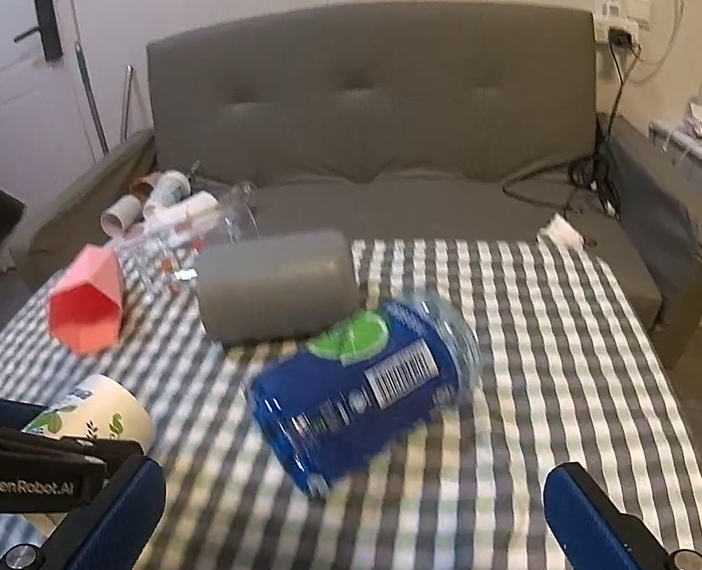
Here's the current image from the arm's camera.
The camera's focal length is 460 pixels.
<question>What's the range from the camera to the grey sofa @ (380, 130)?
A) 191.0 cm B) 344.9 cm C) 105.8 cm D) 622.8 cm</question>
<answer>C</answer>
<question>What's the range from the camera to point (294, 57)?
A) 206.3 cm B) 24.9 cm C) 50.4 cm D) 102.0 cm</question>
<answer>D</answer>
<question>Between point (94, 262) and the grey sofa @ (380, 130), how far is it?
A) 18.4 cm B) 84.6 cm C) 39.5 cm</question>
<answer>B</answer>
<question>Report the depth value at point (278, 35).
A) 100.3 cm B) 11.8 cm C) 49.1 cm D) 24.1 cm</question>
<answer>A</answer>
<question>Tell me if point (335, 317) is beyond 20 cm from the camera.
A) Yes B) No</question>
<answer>A</answer>
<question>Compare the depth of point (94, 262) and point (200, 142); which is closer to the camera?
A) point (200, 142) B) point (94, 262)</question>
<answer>B</answer>
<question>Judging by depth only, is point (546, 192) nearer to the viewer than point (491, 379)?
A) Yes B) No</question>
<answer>B</answer>
